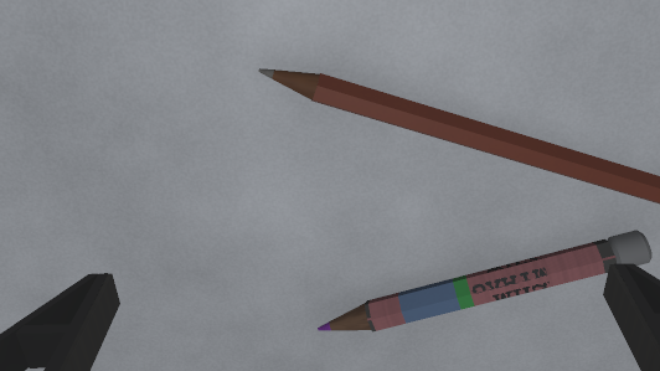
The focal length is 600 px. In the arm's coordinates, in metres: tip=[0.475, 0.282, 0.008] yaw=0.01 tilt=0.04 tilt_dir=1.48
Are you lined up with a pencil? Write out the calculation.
Pencil: pixel (515, 147)
Spot straight below the gripper: (357, 147)
Gap right in the image ≈ 0.036 m
Gap up in the image ≈ 0.004 m
Image right, in the arm's axes = (cos(yaw), sin(yaw)) = (cos(0.01), sin(0.01)) = (1.000, 0.010)
Image up, in the arm's axes = (-sin(yaw), cos(yaw)) = (-0.010, 1.000)
Move = gap right × image right + gap up × image up = 0.036 × (1.000, 0.010) + 0.004 × (-0.010, 1.000) = (0.036, 0.004) m
New position = tip + move = (0.475, 0.282) + (0.036, 0.004) = (0.511, 0.286) m
Length of the move = √(0.036² + 0.004²) = 0.036 m
Lined up (within 0.02 m)? 0.036 ≥ 0.02, so no
